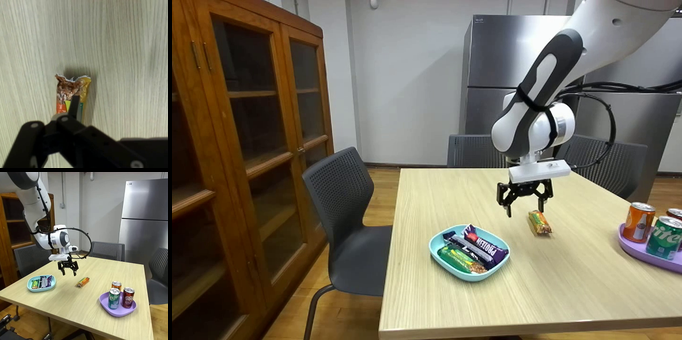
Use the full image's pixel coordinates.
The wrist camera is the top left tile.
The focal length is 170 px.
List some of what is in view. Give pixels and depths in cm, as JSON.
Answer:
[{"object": "wrapped bar", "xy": [68, 90], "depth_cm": 22.7}]

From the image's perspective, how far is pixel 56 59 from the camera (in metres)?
0.240

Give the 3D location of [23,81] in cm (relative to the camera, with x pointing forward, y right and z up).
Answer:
(26.5, -9.1, 0.3)

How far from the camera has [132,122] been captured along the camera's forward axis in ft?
0.815

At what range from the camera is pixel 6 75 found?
10.57 inches

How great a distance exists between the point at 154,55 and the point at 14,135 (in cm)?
26.4

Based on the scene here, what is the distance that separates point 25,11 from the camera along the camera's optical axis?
0.742ft

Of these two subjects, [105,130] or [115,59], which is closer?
[115,59]

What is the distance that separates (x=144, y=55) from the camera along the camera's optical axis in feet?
0.693

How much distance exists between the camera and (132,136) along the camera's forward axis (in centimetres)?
25.6

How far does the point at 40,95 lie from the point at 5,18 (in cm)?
11.8

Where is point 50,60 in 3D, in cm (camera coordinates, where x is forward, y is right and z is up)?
(24.3, -4.7, 3.4)

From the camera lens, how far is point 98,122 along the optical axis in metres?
0.261

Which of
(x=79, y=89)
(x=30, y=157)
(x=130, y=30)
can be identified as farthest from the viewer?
(x=79, y=89)

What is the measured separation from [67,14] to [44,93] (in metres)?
0.119

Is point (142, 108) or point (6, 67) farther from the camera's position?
point (6, 67)

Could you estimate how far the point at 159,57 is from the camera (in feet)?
0.681

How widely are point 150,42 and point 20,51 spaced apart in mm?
178
